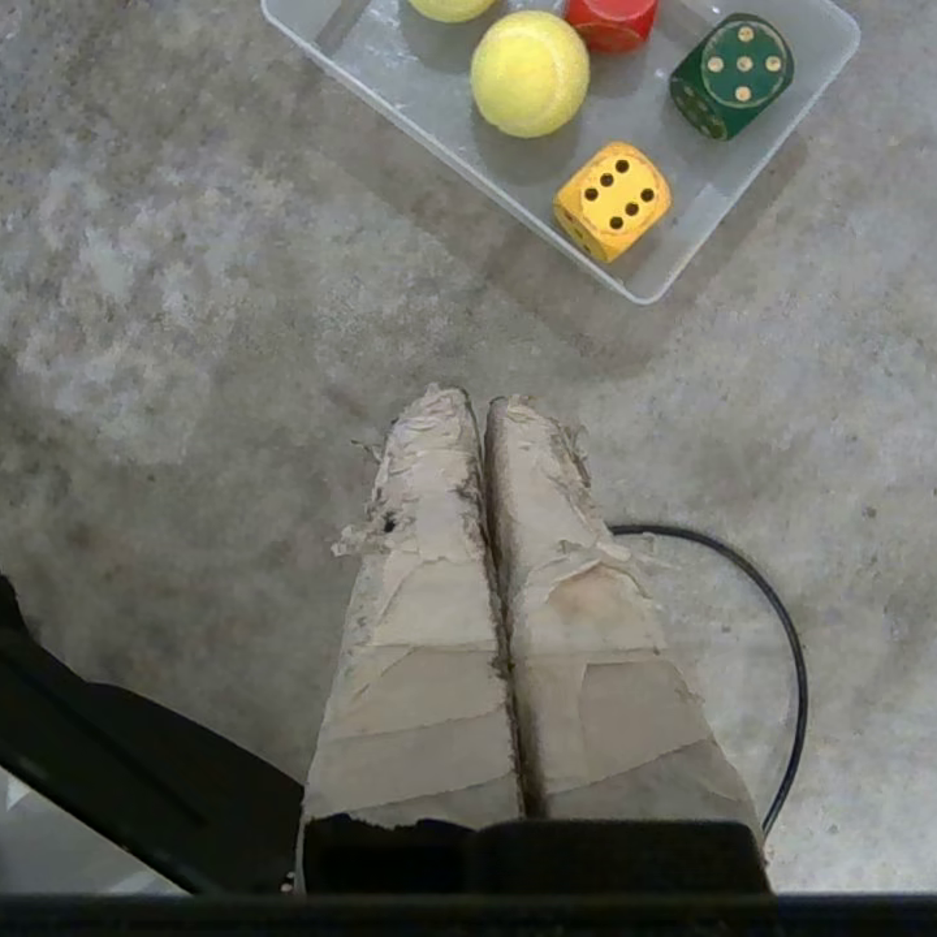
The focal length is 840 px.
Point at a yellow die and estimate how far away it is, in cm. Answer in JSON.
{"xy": [612, 201], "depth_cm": 45.9}
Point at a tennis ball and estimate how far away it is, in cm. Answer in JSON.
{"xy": [529, 73], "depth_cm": 44.8}
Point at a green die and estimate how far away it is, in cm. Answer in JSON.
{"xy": [733, 76], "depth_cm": 44.7}
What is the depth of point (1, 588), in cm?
53.4
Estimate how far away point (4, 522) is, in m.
0.561
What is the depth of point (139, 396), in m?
0.544
